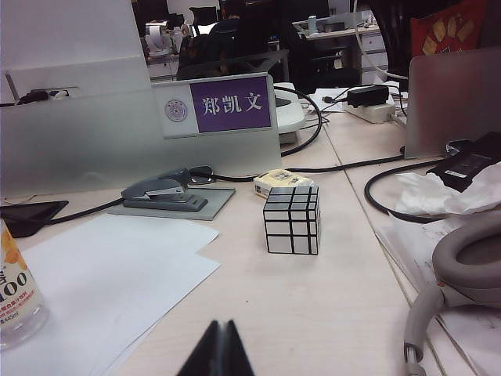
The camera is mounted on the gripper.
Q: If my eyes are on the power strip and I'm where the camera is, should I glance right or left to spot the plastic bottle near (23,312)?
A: left
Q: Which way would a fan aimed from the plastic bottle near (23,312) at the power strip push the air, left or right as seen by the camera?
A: right
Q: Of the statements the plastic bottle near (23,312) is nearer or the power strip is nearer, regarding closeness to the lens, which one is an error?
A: the power strip is nearer
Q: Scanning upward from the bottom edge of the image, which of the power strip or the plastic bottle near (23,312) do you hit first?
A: the plastic bottle
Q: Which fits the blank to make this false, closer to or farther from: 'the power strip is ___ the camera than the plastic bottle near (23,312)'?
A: closer to
